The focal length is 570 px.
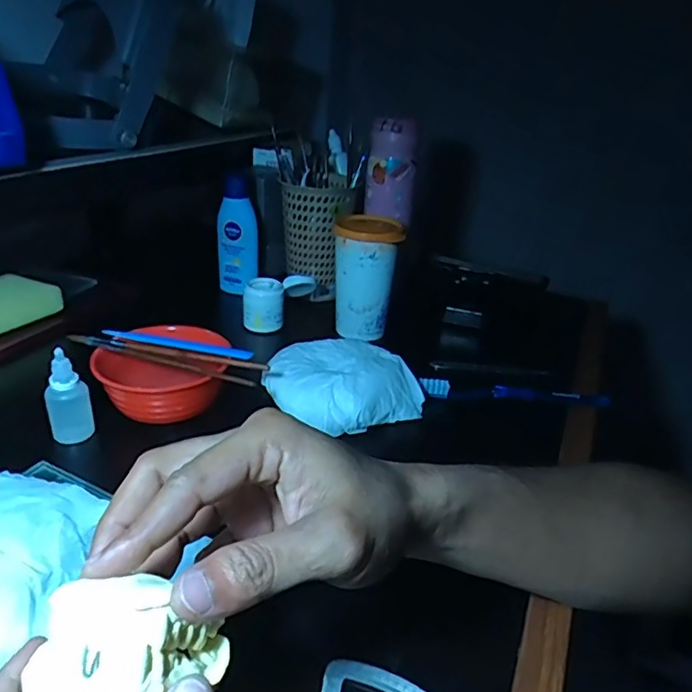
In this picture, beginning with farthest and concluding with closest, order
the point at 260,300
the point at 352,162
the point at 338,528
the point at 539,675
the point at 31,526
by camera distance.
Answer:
1. the point at 352,162
2. the point at 260,300
3. the point at 31,526
4. the point at 539,675
5. the point at 338,528

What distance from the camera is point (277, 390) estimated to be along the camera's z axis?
0.489 meters

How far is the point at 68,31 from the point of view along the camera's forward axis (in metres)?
0.633

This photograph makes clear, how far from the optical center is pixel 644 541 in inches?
12.43

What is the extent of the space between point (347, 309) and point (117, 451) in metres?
0.270

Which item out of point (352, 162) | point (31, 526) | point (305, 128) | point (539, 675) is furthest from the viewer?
point (305, 128)

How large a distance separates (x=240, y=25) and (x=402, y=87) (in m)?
0.360

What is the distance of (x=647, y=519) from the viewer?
0.320m

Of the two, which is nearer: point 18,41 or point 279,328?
point 279,328

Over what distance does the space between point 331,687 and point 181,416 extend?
0.240m

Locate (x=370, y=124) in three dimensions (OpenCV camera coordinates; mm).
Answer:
(28, -252, 655)

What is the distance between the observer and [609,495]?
0.320 metres

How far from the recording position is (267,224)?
752 mm

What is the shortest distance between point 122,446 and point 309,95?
0.827 m

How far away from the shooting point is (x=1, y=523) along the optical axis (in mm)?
341

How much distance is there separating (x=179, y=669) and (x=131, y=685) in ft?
0.059

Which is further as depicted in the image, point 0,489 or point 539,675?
point 0,489

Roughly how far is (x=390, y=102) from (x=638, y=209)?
0.490 m

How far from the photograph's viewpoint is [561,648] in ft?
1.025

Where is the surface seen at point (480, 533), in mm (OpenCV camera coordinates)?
(66, 93, 284)

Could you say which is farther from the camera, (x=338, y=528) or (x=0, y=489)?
(x=0, y=489)

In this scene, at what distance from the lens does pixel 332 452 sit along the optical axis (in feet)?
0.817

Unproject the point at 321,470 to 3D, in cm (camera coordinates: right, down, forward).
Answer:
(-1.0, 5.3, 24.3)
